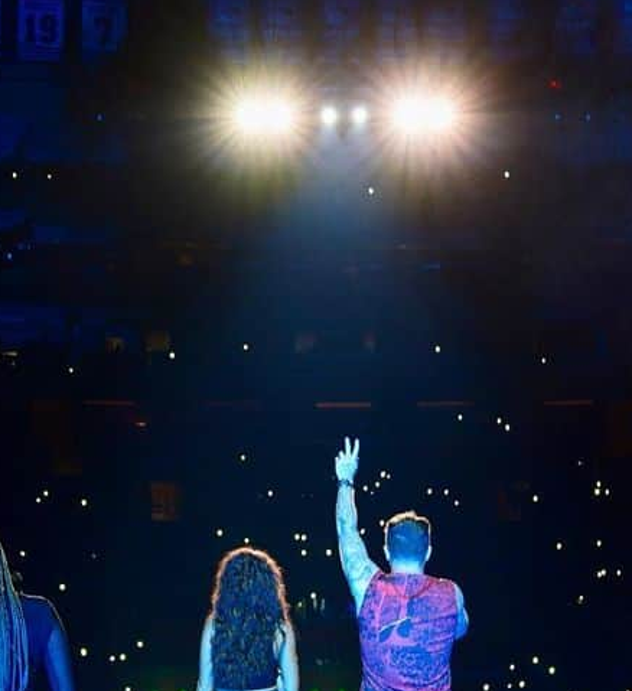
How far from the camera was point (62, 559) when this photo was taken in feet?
42.0

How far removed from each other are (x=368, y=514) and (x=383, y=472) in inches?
16.6

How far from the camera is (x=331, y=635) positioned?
40.4 ft

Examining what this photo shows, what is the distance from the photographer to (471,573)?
42.0 feet

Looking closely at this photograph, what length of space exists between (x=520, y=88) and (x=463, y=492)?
724 cm

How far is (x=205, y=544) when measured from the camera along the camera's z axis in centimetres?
1285

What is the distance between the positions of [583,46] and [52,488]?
1078 cm

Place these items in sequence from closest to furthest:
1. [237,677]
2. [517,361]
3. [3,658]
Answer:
[3,658]
[237,677]
[517,361]

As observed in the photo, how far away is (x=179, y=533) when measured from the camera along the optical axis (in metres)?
12.9

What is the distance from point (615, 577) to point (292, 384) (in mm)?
3489

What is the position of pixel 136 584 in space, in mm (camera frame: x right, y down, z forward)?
(-1638, 2186, 12693)

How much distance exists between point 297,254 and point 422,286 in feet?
4.91

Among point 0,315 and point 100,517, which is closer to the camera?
point 100,517

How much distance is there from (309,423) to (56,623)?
7301 mm

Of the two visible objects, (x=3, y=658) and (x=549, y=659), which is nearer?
(x=3, y=658)

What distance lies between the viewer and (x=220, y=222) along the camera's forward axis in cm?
1760

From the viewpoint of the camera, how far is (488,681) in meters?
12.1

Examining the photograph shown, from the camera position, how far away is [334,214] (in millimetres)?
17563

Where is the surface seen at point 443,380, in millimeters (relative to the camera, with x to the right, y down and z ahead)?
(1230, 339, 13530)

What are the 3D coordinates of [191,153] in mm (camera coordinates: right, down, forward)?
(-1619, -2478, 18310)

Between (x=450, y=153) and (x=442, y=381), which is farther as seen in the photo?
(x=450, y=153)

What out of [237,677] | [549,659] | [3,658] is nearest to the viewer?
[3,658]

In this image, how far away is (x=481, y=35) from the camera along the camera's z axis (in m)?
19.2
